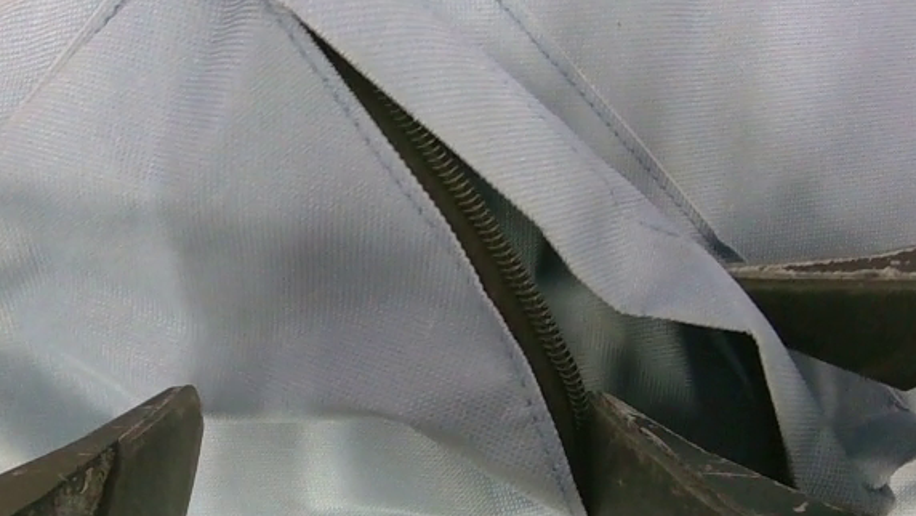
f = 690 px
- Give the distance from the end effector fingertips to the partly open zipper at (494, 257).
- 4.0 centimeters
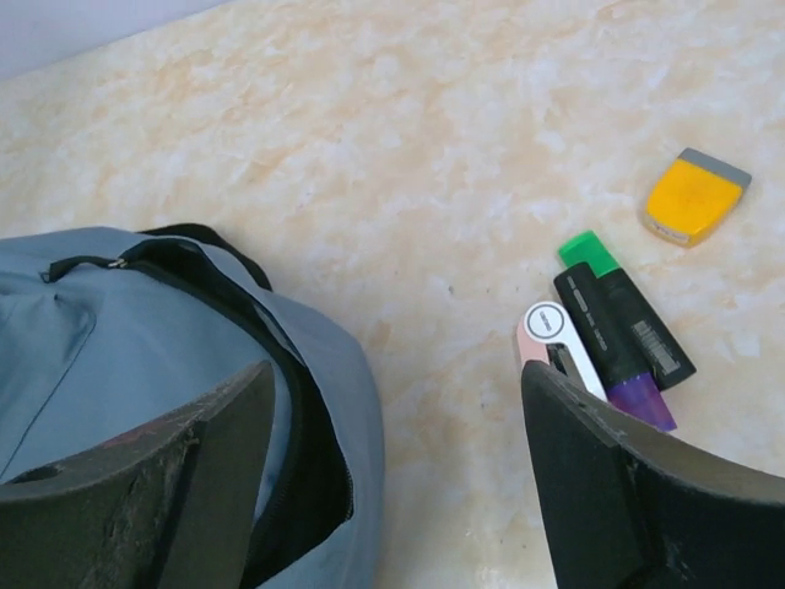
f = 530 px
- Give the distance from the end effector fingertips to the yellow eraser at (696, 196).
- 25.5 centimeters
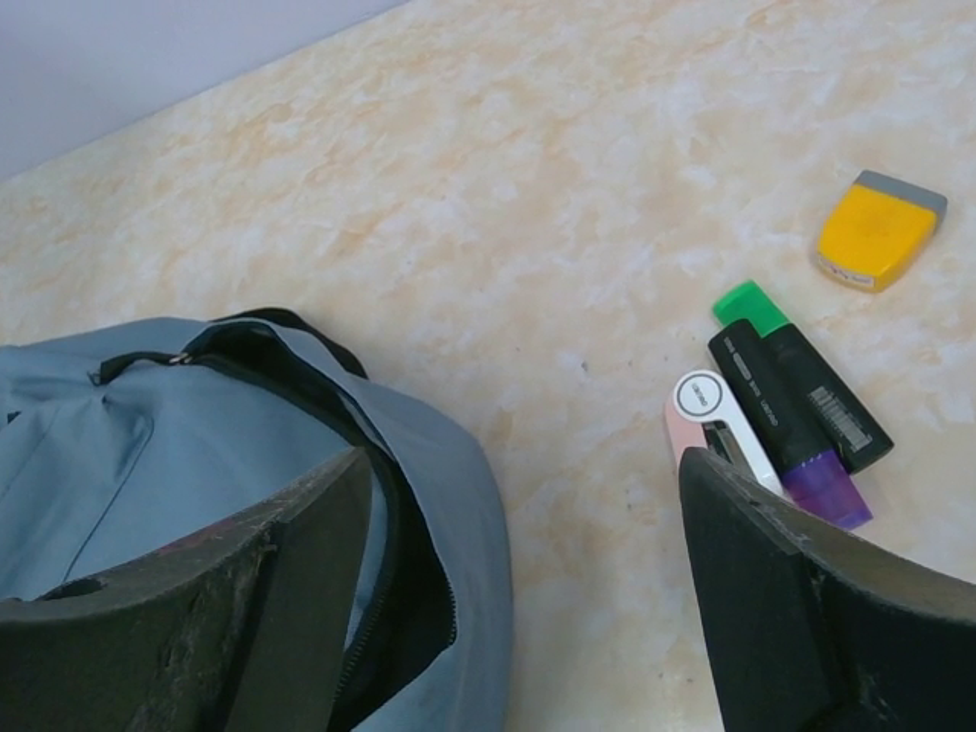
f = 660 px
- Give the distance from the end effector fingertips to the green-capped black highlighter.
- 19.6 centimeters
